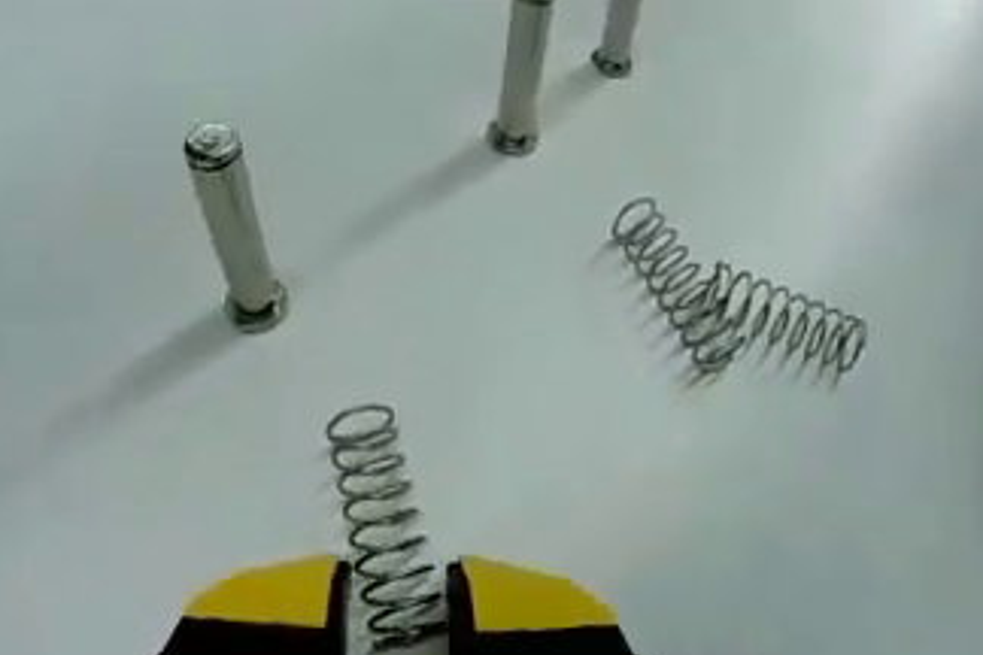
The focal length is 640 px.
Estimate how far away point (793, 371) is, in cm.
15.6
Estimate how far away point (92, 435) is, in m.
0.145
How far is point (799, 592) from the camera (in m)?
0.118
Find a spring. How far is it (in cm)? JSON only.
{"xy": [380, 495], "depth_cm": 13.8}
